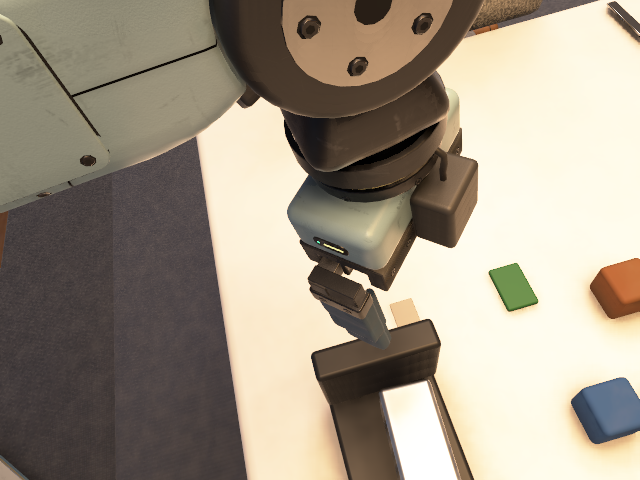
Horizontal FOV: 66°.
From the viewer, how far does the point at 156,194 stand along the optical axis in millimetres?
1775

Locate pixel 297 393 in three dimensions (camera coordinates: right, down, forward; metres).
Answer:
(-0.027, 0.185, 0.598)

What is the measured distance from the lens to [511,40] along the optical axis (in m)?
0.885

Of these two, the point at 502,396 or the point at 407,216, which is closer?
the point at 407,216

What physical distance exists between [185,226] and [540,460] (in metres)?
1.371

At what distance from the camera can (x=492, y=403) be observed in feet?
1.843

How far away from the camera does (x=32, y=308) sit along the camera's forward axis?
62.52 inches

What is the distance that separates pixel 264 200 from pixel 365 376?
0.373 metres

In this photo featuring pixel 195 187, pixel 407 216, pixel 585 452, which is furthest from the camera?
pixel 195 187

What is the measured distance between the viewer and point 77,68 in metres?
0.120

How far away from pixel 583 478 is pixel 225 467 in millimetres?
951

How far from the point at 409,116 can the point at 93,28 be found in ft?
0.347

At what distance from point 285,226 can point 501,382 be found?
0.357m

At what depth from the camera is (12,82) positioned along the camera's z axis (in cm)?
11.7

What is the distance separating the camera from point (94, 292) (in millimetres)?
1588

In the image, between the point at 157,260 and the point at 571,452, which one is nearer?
the point at 571,452

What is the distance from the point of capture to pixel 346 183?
0.666 ft

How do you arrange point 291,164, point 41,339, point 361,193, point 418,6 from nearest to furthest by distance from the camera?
1. point 418,6
2. point 361,193
3. point 291,164
4. point 41,339

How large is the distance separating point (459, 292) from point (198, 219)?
3.971 feet

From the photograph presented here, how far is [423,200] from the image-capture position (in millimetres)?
224

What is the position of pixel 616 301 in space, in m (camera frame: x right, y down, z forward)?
(0.337, 0.070, 0.565)

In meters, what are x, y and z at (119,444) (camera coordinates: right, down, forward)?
(-0.529, 0.540, 1.313)

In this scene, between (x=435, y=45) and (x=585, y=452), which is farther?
(x=585, y=452)
